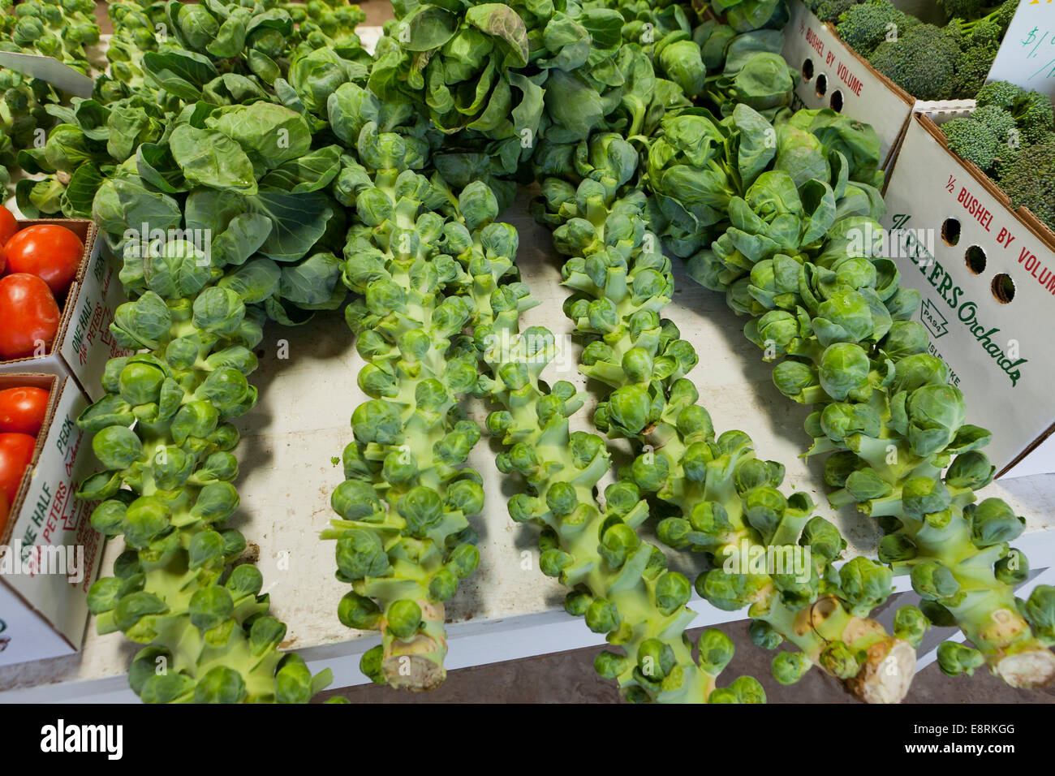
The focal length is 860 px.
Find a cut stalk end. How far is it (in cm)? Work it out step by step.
Pixel: (884, 673)
Endpoints: (859, 699), (911, 645)
Size in the image = sqrt((911 - 859)^2 + (699 - 645)^2) = 75 px
True size: about 4.6 cm
Depth = focal length * true size / size in the image = 860 * 4.6 / 75 = 52.7 cm
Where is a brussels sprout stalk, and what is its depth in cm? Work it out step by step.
Pixel: (406, 414)
Endpoints: (385, 105), (411, 688)
Size in the image = sqrt((411 - 385)^2 + (688 - 105)^2) = 584 px
True size: about 39.3 cm
Depth = focal length * true size / size in the image = 860 * 39.3 / 584 = 57.9 cm
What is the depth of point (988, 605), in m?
0.54
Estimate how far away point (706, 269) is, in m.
0.74
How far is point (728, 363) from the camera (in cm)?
76.1
